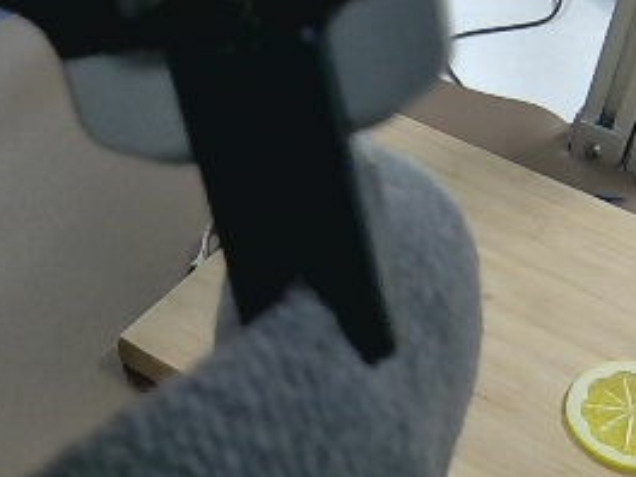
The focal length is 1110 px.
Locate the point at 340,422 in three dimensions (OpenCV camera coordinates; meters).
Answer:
(0.003, 0.025, 0.147)

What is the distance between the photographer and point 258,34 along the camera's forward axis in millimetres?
153

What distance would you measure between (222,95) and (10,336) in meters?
0.393

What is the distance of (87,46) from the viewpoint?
0.151 metres

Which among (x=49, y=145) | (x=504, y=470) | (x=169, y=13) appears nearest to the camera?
(x=169, y=13)

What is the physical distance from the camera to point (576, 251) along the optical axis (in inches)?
22.69

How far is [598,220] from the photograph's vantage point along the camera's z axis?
23.48 inches

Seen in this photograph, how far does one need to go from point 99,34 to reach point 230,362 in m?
0.047

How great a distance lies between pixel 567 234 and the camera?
1.921 feet

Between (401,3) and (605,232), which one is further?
(605,232)

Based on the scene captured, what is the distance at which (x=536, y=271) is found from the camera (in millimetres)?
562

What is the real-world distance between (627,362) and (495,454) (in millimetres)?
84

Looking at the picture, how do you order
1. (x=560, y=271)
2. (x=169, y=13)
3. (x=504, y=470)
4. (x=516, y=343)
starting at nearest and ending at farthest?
(x=169, y=13) → (x=504, y=470) → (x=516, y=343) → (x=560, y=271)

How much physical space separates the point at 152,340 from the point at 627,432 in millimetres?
213

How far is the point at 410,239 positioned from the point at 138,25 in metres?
0.052

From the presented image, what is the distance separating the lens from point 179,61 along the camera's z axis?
153 millimetres

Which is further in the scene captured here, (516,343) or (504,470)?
(516,343)

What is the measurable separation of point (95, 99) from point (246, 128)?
0.071 ft

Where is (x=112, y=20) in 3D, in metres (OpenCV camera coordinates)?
(-0.027, -0.029, 0.149)

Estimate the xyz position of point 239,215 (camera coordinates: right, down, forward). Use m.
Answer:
(-0.011, -0.003, 0.163)

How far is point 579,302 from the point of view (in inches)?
21.52

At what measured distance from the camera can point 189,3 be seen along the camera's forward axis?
0.149m

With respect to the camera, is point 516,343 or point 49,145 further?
point 49,145
